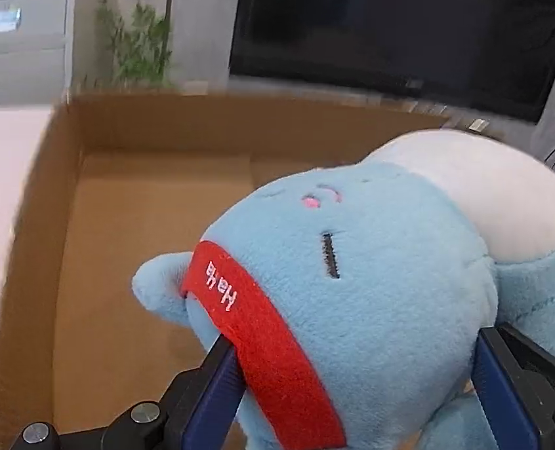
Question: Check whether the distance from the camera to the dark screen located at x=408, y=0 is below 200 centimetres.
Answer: yes

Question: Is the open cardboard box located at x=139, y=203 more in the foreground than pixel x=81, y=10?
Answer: yes

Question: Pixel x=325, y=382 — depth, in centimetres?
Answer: 9.9 centimetres

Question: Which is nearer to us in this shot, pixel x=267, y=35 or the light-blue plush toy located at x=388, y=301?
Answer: the light-blue plush toy located at x=388, y=301

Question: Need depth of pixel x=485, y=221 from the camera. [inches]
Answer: 4.6 inches

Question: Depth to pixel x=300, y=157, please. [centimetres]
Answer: 40.8 centimetres

